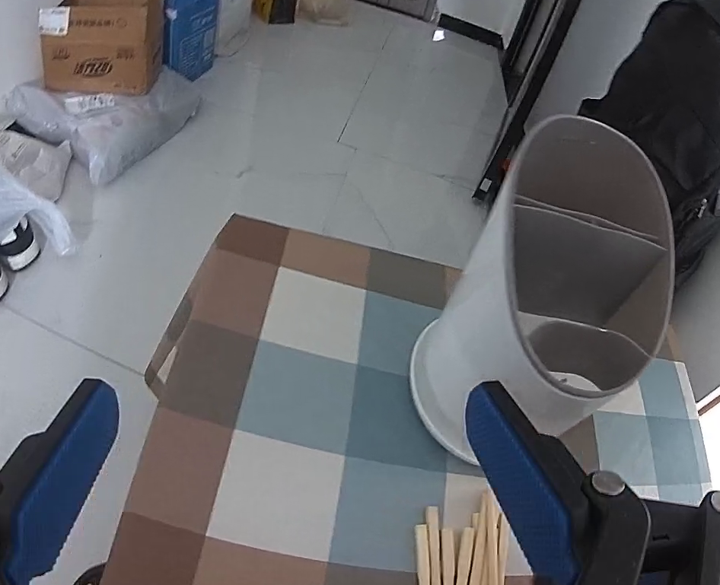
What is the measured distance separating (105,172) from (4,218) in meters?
0.265

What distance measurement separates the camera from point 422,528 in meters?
0.234

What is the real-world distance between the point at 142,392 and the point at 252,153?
0.641 metres

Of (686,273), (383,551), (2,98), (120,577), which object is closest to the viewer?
(120,577)

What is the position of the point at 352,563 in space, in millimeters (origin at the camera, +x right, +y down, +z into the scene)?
(1, 140, 214)

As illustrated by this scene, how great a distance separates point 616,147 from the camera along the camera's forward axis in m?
0.214

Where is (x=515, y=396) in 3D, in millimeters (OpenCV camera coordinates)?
(74, 49, 208)

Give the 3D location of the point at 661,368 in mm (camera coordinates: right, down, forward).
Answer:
(283, 73, 367)

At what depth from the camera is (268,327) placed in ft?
0.949

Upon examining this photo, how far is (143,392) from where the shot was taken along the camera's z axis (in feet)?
2.109

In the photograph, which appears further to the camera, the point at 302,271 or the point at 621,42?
the point at 621,42

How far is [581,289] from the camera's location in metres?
0.238

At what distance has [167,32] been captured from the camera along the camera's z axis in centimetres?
97.9

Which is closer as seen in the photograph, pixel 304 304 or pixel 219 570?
pixel 219 570

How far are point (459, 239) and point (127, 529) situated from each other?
966 millimetres

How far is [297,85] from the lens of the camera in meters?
1.322

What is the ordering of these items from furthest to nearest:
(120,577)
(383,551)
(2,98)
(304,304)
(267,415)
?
(2,98) > (304,304) > (267,415) > (383,551) > (120,577)

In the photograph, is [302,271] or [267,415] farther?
[302,271]

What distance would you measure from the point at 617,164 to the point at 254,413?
0.791 ft

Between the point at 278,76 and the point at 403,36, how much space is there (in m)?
0.852

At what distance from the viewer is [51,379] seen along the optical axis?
59.9 centimetres

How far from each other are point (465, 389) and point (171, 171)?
91.0 centimetres

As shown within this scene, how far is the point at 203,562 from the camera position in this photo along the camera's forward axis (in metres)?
0.192
